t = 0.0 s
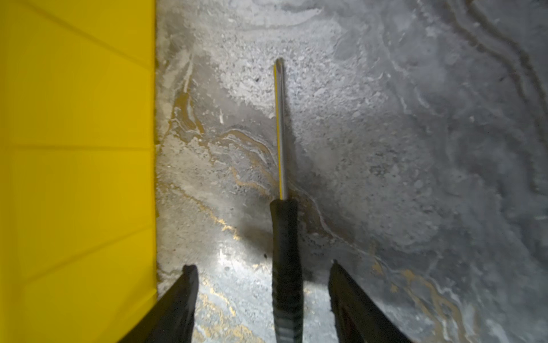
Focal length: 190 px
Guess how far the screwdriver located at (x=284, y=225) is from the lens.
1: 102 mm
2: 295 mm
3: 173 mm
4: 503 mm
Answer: 1
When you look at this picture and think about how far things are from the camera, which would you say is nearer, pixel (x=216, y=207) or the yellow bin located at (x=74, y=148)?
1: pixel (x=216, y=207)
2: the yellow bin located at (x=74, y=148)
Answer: 2
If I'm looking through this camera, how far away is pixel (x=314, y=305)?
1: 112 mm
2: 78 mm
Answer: 1
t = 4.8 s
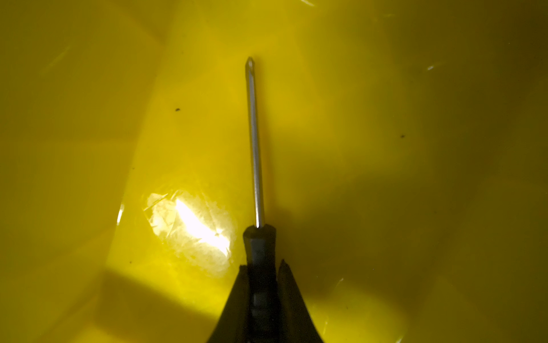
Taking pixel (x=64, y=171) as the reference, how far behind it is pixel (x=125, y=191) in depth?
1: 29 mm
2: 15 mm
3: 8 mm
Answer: 1
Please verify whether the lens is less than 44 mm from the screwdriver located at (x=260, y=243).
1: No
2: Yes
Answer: 1
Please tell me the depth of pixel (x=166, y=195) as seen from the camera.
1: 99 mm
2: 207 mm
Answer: 1
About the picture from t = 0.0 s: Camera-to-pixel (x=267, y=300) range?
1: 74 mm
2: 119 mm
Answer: 2
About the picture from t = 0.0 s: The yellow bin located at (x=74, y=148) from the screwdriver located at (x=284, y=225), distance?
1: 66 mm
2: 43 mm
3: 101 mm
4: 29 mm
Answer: 3
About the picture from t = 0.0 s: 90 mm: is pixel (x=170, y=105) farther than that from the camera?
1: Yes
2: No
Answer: 1
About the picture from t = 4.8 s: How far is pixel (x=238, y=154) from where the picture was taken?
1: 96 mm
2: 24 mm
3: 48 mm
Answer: 1
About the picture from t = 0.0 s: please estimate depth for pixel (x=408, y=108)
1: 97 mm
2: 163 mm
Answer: 1
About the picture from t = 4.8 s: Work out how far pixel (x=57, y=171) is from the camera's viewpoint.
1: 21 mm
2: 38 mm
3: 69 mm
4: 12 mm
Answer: 3
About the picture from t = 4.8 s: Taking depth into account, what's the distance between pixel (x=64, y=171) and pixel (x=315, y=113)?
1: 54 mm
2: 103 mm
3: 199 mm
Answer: 2
